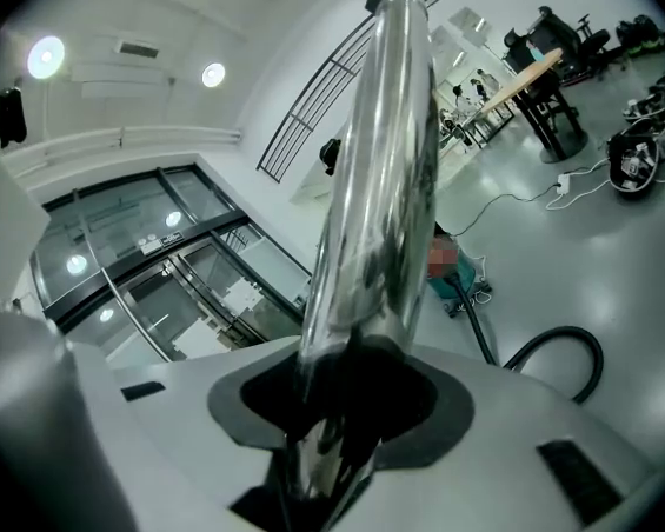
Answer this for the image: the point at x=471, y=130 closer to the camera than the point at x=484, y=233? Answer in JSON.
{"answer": false}

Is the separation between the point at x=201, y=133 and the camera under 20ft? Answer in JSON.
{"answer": true}

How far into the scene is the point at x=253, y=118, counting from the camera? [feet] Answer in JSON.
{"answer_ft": 11.7}

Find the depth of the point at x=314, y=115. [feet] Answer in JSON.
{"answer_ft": 10.5}

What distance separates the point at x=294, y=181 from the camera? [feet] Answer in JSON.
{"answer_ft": 13.3}

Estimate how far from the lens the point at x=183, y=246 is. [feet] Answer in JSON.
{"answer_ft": 7.5}

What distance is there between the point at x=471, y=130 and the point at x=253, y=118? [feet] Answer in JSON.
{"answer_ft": 17.3}

